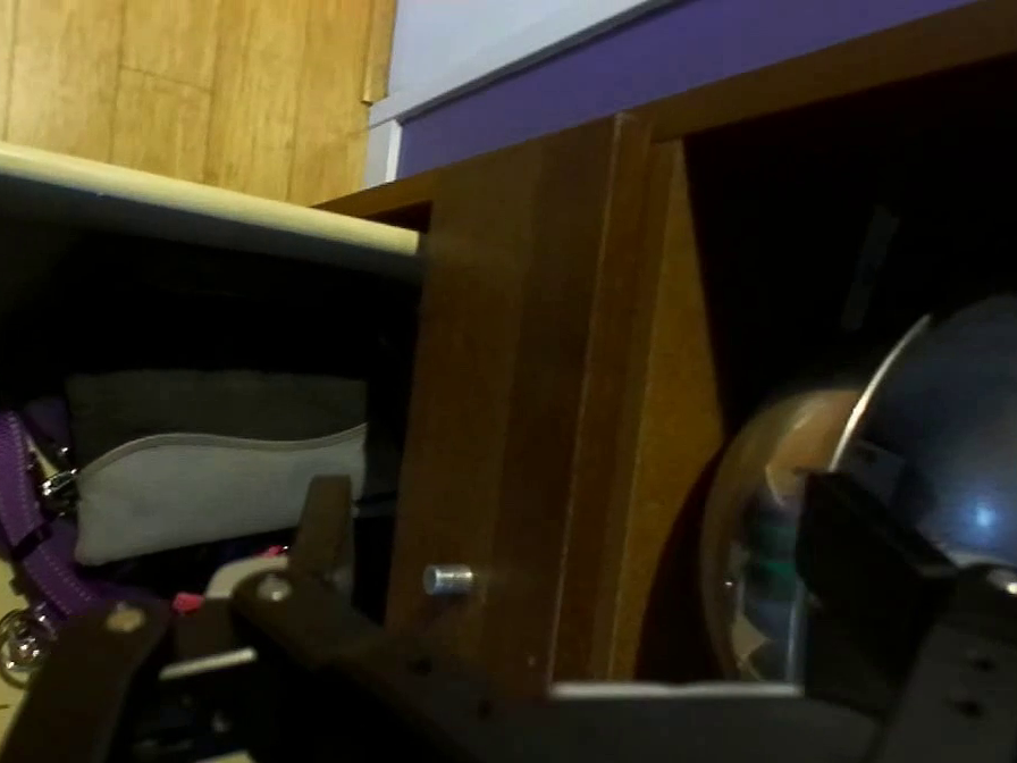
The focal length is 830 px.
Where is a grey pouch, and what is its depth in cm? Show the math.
Location: (184, 489)
Edge pixels: (77, 508), (364, 454)
Size in the image = √((364 − 77)² + (508 − 454)²) = 292 px
Real size ≈ 15.8 cm
Depth = focal length × real size ÷ size in the image = 830 × 15.8 ÷ 292 = 44.9 cm
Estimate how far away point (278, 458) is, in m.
0.469
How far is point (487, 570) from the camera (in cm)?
32.6
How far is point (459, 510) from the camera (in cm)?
34.4
